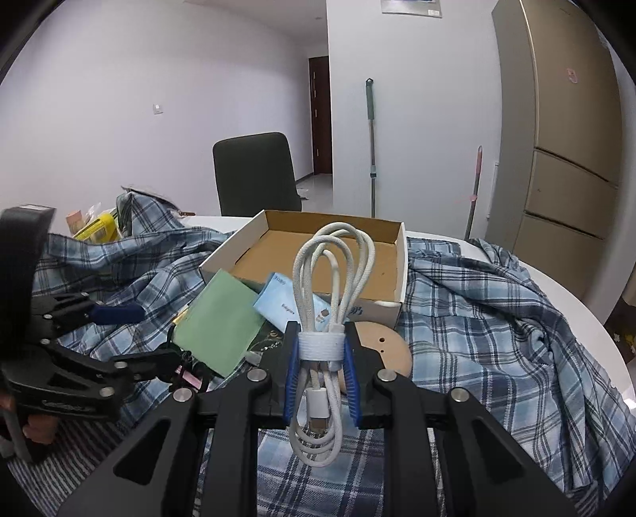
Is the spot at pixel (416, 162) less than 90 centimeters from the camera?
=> no
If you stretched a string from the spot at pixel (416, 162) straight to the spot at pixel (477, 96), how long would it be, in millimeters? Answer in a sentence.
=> As the crow flies, the spot at pixel (416, 162) to the spot at pixel (477, 96) is 548 millimeters.
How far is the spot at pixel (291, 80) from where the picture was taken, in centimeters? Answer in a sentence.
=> Seen from the camera, the spot at pixel (291, 80) lies at a depth of 285.5 centimeters.
